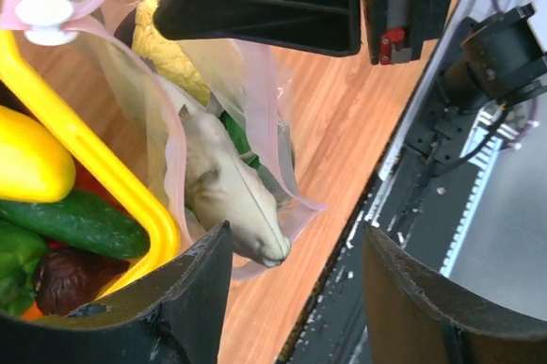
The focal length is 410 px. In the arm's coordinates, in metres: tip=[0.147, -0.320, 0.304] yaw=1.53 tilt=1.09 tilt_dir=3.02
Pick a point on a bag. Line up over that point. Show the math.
Bag: pixel (70, 1)
Where the gripper would land: (278, 239)
Error right in the picture ≈ -0.079 m
Error up in the picture ≈ 0.071 m
Picture right, in the arm's axes = (cos(yaw), sin(yaw)) = (cos(1.53), sin(1.53)) = (0.041, 0.999)
Picture up, in the arm's axes = (-sin(yaw), cos(yaw)) = (-0.999, 0.041)
Move = error right * picture right + error up * picture up = -0.079 * (0.041, 0.999) + 0.071 * (-0.999, 0.041) = (-0.074, -0.076) m
Target = tip + move = (0.147, -0.320) + (-0.074, -0.076) = (0.073, -0.396) m
Distance to move = sqrt((-0.074)^2 + (-0.076)^2) = 0.106 m
Lined up before moving (within 0.02 m)? 0.106 >= 0.02, so no
